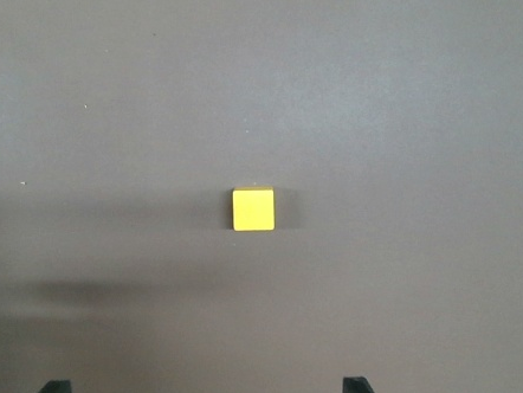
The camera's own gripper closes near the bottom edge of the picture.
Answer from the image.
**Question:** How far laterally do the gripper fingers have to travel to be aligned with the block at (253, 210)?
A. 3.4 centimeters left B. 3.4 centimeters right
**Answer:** B

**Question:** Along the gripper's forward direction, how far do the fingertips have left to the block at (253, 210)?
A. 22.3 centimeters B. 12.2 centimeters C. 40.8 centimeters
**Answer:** C

